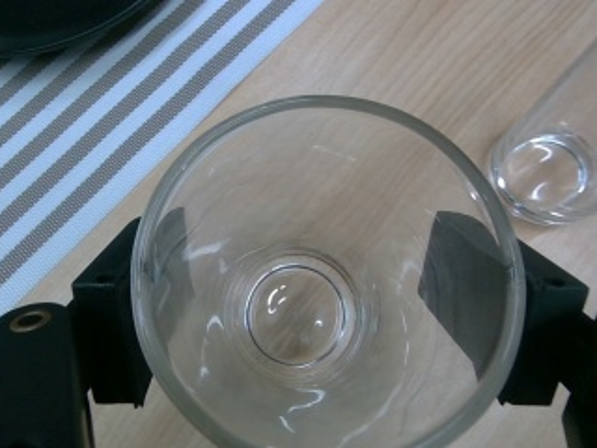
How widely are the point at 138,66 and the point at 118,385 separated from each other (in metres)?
0.222

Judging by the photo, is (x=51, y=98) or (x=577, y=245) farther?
(x=51, y=98)

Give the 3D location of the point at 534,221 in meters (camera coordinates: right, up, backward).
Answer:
(0.120, 0.001, -0.215)

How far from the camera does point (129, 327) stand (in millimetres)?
76

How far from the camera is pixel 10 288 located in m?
0.209

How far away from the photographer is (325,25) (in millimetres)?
253

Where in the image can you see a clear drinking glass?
(323, 280)

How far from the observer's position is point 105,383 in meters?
0.077

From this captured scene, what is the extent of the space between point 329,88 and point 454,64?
0.247ft

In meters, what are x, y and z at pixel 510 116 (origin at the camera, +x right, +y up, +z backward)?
(0.119, 0.061, -0.236)

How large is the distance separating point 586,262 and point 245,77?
0.688 feet

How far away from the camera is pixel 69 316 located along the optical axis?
0.226 ft

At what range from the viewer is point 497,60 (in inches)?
9.68

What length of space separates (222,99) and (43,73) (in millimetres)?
118

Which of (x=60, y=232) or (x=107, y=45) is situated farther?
(x=107, y=45)

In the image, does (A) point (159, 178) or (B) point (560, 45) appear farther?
(B) point (560, 45)

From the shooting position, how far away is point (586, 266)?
21.3cm

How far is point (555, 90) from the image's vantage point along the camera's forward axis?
17.3 centimetres
